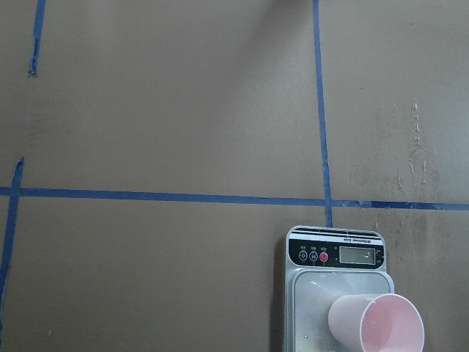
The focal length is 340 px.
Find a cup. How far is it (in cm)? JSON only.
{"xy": [368, 323], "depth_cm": 41.0}
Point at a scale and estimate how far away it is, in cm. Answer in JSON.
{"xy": [331, 263], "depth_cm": 45.2}
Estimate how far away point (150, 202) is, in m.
0.429
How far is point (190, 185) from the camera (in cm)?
44.5
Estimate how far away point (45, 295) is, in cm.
38.0
